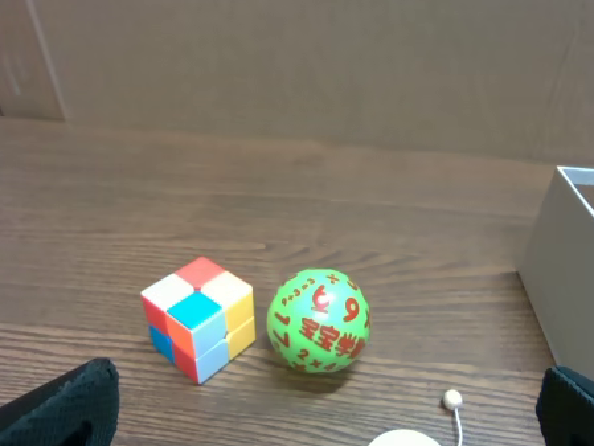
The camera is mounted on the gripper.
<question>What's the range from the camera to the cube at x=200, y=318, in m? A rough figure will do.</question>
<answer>Approximately 0.25 meters</answer>
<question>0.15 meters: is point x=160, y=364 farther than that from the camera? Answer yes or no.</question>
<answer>Yes</answer>
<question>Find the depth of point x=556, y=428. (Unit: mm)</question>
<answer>Approximately 84 millimeters</answer>
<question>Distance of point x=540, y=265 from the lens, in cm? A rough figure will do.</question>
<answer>Approximately 32 centimeters</answer>
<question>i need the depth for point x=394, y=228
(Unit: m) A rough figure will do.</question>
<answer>Approximately 0.42 meters</answer>
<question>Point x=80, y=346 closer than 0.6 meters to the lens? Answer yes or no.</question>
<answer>Yes</answer>
